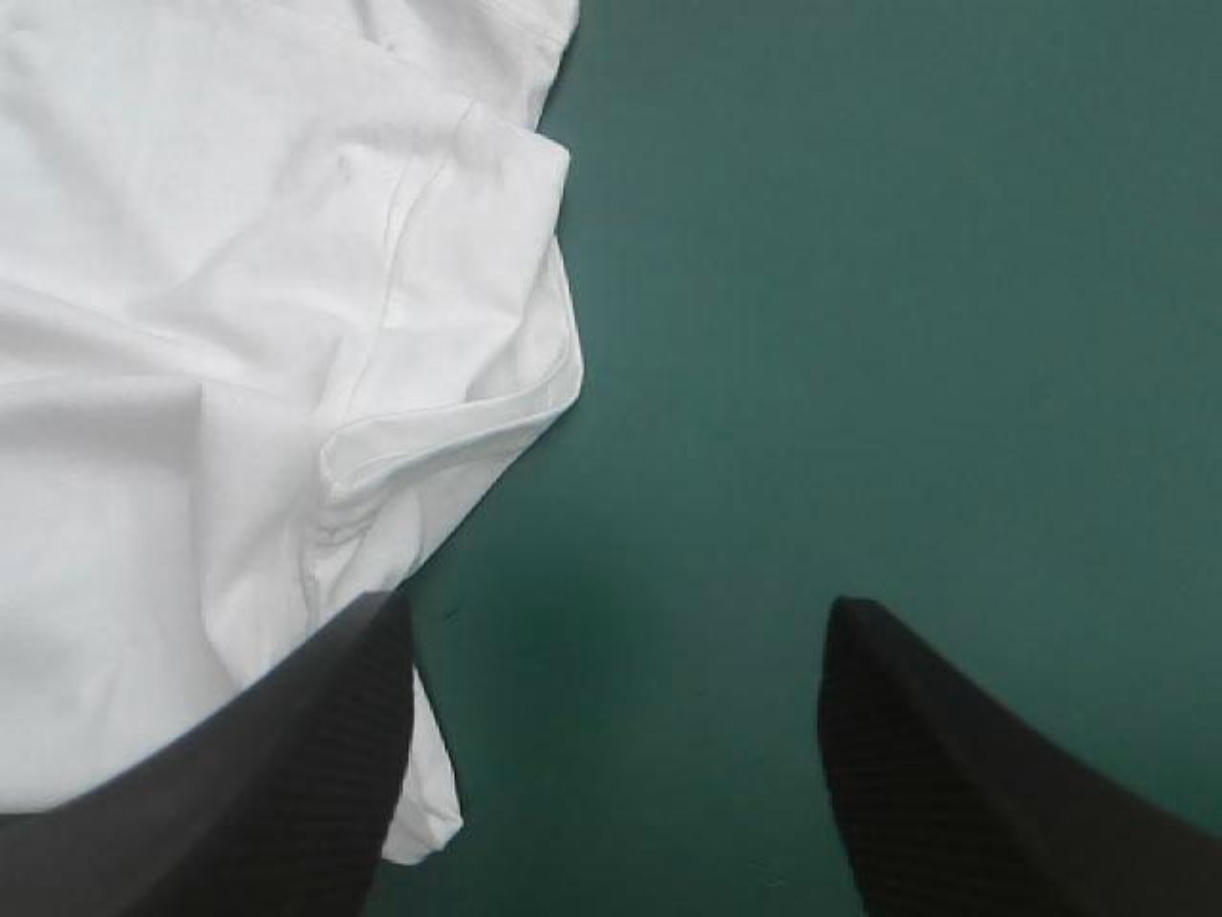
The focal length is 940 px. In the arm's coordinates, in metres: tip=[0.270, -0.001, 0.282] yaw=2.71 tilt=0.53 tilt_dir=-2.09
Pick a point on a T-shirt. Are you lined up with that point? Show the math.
T-shirt: pixel (287, 310)
Where the gripper would land: (578, 604)
Gap right in the picture ~ -0.100 m
Gap up in the picture ~ 0.096 m
Picture right, in the arm's axes = (cos(yaw), sin(yaw)) = (cos(2.71), sin(2.71)) = (-0.908, 0.418)
Picture up, in the arm's axes = (-sin(yaw), cos(yaw)) = (-0.418, -0.908)
Move = gap right * picture right + gap up * picture up = -0.100 * (-0.908, 0.418) + 0.096 * (-0.418, -0.908) = (0.051, -0.129) m
Target = tip + move = (0.270, -0.001) + (0.051, -0.129) = (0.321, -0.130) m
Distance to move = sqrt(0.051**2 + (-0.129)**2) = 0.139 m
Lined up (within 0.02 m)? 0.139 >= 0.02, so no
